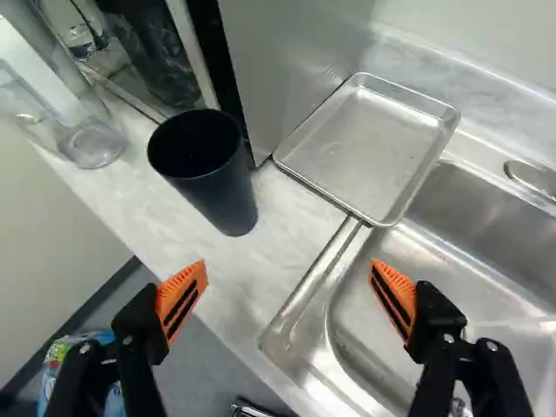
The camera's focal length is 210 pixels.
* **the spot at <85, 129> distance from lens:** 34 centimeters
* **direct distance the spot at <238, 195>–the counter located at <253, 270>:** 13 centimeters
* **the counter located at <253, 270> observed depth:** 32 centimeters
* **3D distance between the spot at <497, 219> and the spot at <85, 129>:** 78 centimeters
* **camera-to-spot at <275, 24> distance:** 21 centimeters
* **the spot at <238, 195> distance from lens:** 23 centimeters
